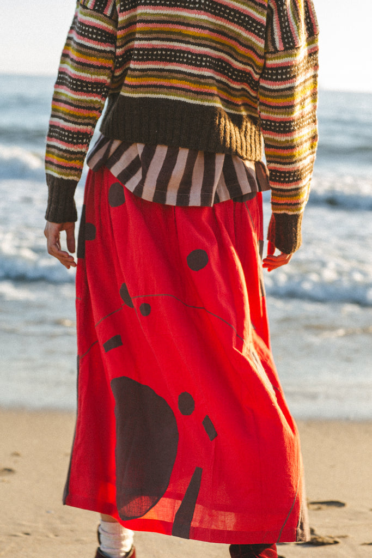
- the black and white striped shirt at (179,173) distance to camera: 174 cm.
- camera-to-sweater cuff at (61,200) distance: 186 cm.
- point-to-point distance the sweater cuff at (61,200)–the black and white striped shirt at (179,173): 28 cm.
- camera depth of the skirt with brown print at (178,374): 175 cm.
